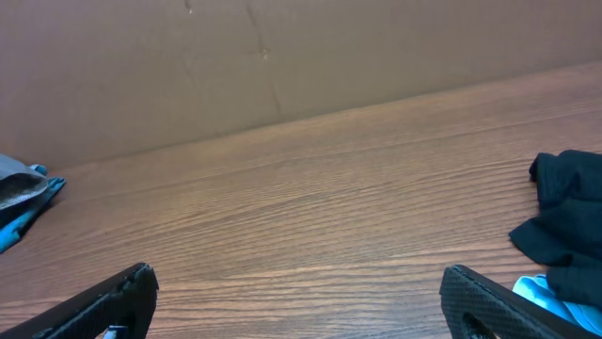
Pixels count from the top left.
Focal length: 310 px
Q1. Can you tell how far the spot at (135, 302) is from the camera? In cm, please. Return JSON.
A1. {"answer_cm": 8.3}

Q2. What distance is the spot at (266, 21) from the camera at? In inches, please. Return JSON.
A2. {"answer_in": 21.1}

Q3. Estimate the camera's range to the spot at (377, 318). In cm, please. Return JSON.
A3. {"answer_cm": 25.3}

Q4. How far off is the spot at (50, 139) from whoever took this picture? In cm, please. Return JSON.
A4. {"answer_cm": 67.8}

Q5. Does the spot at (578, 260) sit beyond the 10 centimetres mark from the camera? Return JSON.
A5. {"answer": true}

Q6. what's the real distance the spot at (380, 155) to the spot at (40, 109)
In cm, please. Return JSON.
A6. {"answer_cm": 69.6}

